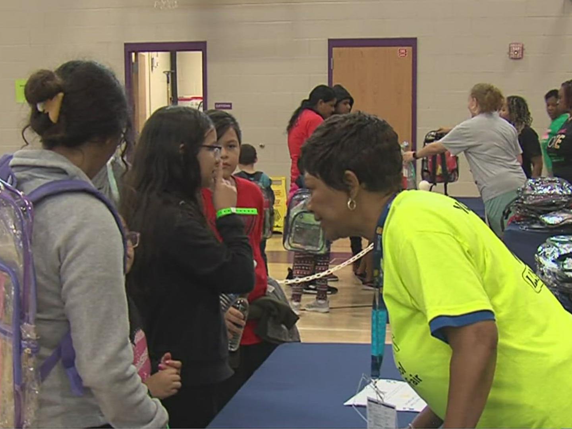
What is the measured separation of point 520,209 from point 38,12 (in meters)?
6.60

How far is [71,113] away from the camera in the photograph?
4.56 feet

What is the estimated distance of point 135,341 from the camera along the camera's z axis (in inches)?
65.6

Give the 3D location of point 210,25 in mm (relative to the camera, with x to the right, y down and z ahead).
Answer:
(-859, -2143, 9066)

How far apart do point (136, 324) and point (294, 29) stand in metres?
7.50

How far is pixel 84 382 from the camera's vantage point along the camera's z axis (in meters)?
1.30

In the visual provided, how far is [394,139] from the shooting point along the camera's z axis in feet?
4.71

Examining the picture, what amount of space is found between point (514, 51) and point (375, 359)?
23.8ft

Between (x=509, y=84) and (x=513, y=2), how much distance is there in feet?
2.79

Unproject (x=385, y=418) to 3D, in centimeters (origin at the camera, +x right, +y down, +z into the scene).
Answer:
(21, 43, 167)

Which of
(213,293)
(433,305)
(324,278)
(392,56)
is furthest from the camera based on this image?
(392,56)

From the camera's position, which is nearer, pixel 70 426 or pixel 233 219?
pixel 70 426

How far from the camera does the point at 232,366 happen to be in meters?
2.49

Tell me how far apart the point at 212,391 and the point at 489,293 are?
102cm

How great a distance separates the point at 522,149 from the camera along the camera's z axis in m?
7.16

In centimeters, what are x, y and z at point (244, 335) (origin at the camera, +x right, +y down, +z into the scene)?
(-14, 39, 261)

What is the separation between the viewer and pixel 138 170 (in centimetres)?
208

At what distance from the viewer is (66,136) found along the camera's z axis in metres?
1.39

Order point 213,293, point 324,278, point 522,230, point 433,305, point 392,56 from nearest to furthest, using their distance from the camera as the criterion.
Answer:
1. point 433,305
2. point 213,293
3. point 522,230
4. point 324,278
5. point 392,56

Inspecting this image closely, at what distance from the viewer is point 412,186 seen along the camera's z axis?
6496 mm

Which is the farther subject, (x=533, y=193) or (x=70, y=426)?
(x=533, y=193)

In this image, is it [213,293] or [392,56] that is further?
[392,56]

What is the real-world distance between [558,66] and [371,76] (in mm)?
1944
